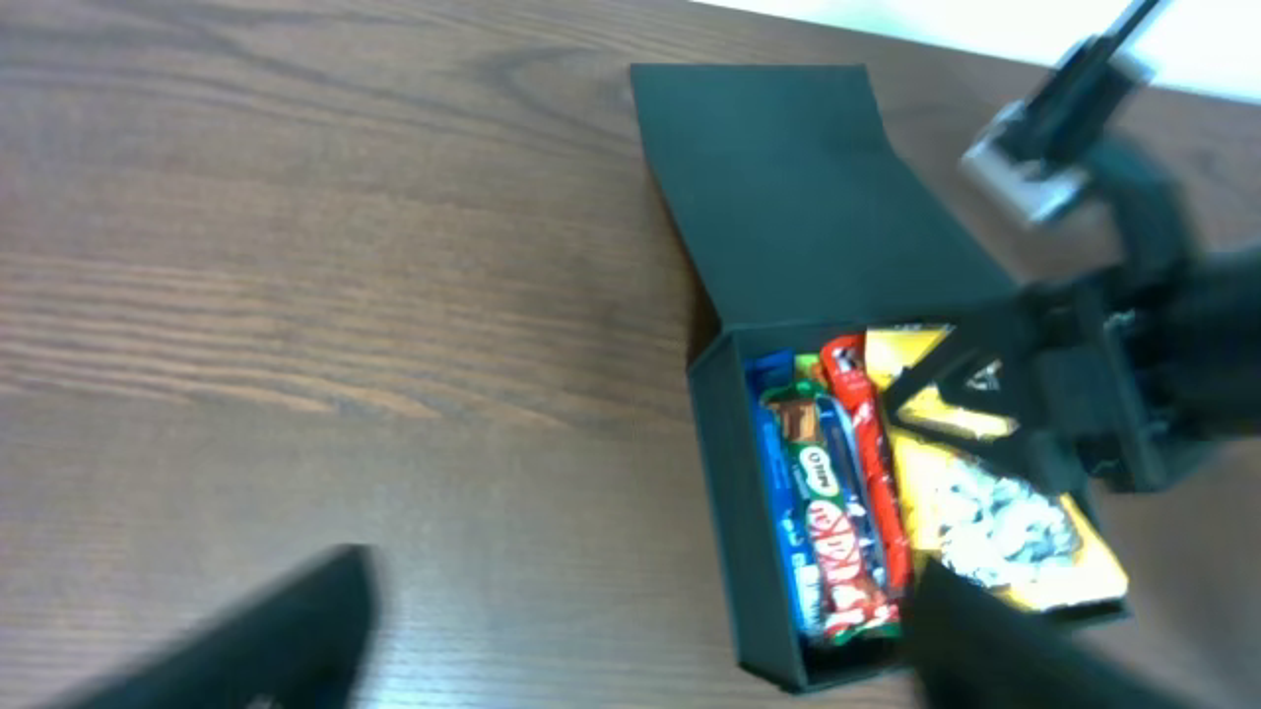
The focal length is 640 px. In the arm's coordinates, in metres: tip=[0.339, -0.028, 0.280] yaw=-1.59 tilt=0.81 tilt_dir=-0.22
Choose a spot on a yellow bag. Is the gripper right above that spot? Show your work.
Yellow bag: at (1013, 538)
Spot straight below the gripper: (530, 574)
Error right in the image ≈ 0.249 m
Error up in the image ≈ 0.020 m
Image right, in the arm's axes = (cos(yaw), sin(yaw)) = (cos(-1.59), sin(-1.59)) = (-0.019, -1.000)
Image up, in the arm's axes = (-sin(yaw), cos(yaw)) = (1.000, -0.019)
Move = error right · image right + error up · image up = 0.249 · (-0.019, -1.000) + 0.020 · (1.000, -0.019) = (0.015, -0.249) m
Target = tip + move = (0.339, -0.028) + (0.015, -0.249) = (0.354, -0.277) m
Length of the move = √(0.015² + (-0.249)²) = 0.249 m
Lined up (within 0.02 m)? 0.249 ≥ 0.02, so no
